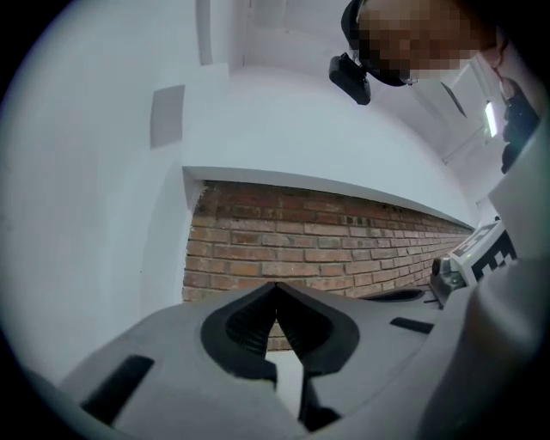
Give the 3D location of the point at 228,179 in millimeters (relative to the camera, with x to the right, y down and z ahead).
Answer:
(-192, -160, 502)

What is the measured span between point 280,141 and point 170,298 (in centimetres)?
72.4

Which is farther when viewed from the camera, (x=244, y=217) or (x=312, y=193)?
(x=312, y=193)

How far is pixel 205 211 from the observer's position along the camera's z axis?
0.518 m

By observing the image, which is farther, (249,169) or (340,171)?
(340,171)

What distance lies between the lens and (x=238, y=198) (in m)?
0.559

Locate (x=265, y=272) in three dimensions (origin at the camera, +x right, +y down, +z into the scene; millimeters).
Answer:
(-34, 208, 467)

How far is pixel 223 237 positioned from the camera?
19.40 inches

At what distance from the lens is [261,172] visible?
457 mm

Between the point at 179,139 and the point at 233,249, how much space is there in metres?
0.472

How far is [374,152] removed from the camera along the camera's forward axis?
57.7 cm

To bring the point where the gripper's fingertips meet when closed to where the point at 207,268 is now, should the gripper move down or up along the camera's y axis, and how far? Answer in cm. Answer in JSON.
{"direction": "down", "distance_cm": 13.9}

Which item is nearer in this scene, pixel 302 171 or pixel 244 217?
pixel 302 171

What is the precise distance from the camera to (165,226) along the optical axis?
0.343 m

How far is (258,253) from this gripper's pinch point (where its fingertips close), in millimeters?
397

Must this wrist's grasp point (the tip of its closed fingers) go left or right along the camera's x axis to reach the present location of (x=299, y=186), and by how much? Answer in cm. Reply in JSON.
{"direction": "right", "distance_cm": 9.6}

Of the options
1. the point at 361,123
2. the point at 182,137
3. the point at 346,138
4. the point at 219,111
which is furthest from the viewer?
the point at 361,123

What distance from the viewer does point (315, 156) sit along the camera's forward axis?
49.4 cm

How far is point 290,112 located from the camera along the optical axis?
55.6 centimetres

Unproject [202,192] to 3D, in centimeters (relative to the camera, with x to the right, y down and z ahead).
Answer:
(-33.5, -12.1, 54.6)

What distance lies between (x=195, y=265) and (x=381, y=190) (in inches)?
34.57

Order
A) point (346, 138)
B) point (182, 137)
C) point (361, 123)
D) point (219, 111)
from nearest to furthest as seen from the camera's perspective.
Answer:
1. point (182, 137)
2. point (219, 111)
3. point (346, 138)
4. point (361, 123)

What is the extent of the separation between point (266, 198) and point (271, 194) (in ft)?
0.091

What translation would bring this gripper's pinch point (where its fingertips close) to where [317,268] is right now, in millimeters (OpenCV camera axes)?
(168, 156, 390)

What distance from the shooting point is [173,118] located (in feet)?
1.072

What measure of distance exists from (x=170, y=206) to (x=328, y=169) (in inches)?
23.84

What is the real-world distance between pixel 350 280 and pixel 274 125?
30.33 inches
